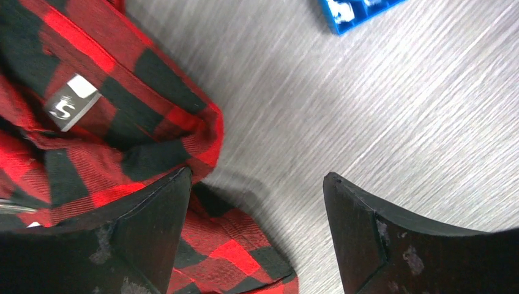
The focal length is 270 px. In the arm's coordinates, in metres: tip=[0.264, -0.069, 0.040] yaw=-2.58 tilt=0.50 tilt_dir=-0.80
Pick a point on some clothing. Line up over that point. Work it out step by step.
Clothing: at (148, 131)
Going straight down, the gripper lands at: (261, 154)
Offset right in the image ≈ -0.068 m
Offset up in the image ≈ 0.020 m
Image right, in the arm's axes = (cos(yaw), sin(yaw)) = (cos(-2.58), sin(-2.58)) = (-0.846, -0.533)
Image up, in the arm's axes = (-sin(yaw), cos(yaw)) = (0.533, -0.846)
Move = offset right × image right + offset up × image up = -0.068 × (-0.846, -0.533) + 0.020 × (0.533, -0.846) = (0.068, 0.019) m
Target = tip + move = (0.264, -0.069) + (0.068, 0.019) = (0.332, -0.050) m
Length of the move = √(0.068² + 0.019²) = 0.071 m
Already lined up (within 0.02 m)? 0.071 ≥ 0.02, so no
